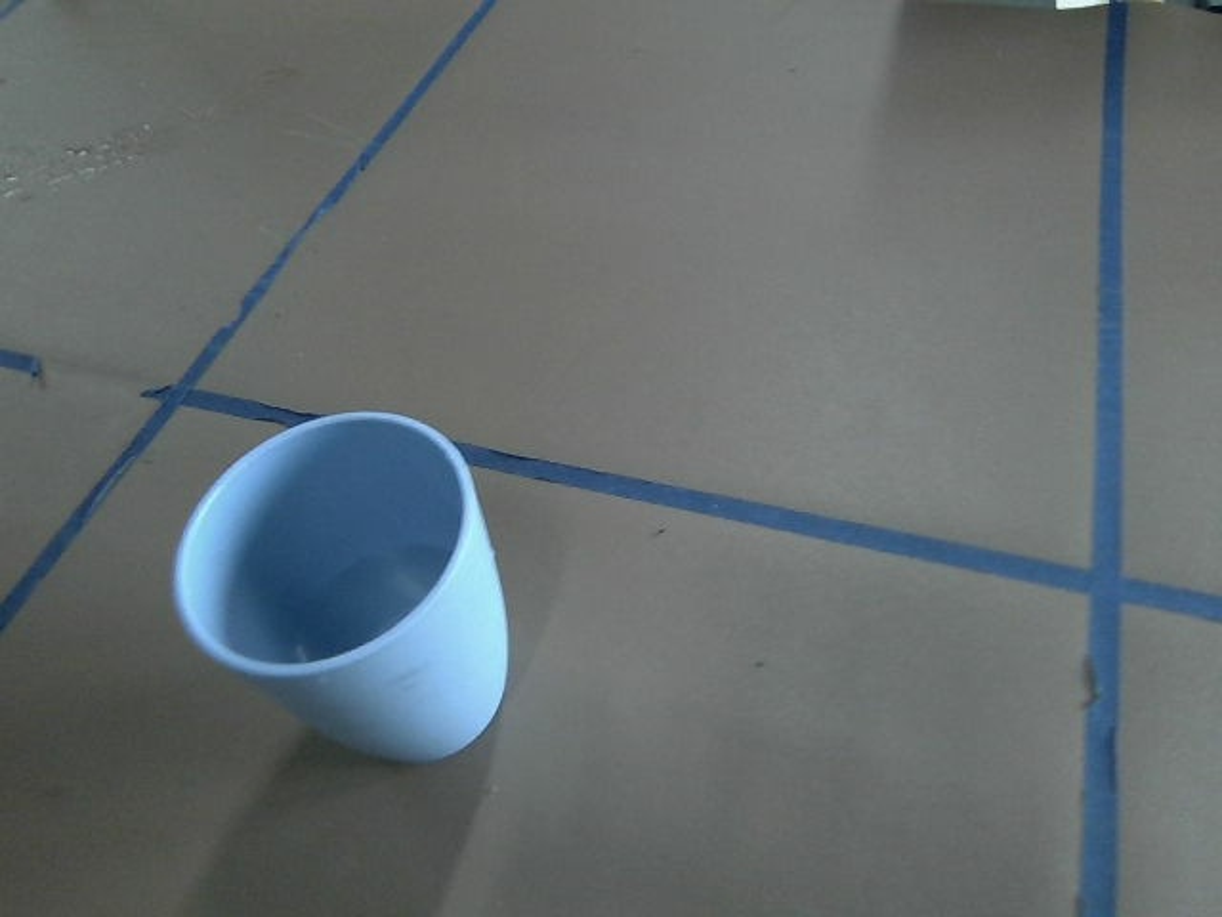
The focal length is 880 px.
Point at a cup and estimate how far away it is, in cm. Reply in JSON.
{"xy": [337, 581], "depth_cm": 32.8}
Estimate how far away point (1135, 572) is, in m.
0.329
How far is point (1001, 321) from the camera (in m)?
0.403
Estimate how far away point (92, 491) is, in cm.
39.4
